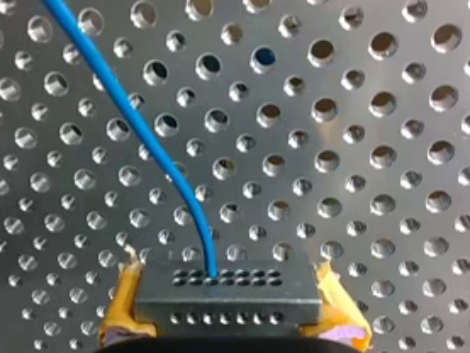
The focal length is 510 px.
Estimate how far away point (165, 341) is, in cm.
8.3
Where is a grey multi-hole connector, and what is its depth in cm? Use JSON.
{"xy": [260, 301], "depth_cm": 11.1}
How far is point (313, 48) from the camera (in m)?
0.182
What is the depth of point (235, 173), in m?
0.203
